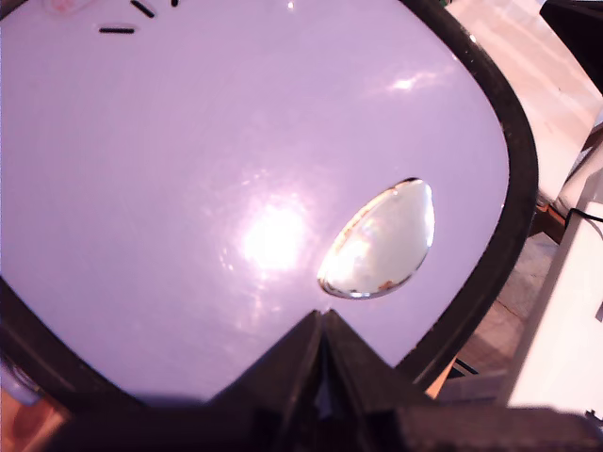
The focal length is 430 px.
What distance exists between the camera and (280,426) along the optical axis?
0.074 meters

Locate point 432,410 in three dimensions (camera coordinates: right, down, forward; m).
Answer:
(0.017, 0.025, 0.057)

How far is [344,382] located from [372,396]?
1.0cm

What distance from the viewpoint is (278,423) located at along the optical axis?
7.3 centimetres

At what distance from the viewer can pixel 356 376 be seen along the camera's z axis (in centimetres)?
9.0

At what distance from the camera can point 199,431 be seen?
55 millimetres

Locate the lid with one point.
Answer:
(236, 169)

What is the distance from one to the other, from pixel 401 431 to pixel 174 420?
0.029m

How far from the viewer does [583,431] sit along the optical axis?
52 millimetres

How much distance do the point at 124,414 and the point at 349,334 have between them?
6.4cm

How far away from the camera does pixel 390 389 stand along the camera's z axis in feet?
0.276

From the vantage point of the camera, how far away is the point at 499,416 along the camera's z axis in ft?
0.180

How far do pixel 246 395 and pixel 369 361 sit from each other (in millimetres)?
29

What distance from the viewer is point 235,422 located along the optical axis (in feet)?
0.183

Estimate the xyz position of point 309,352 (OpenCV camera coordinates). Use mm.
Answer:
(1, 31, 103)
